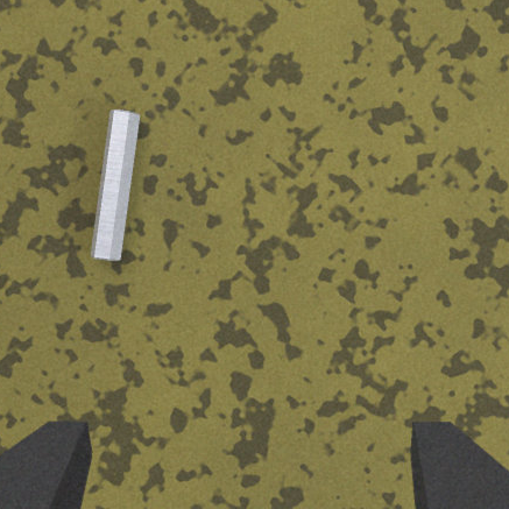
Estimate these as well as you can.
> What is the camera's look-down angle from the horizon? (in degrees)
84
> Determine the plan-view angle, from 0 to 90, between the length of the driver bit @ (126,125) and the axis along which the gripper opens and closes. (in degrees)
82
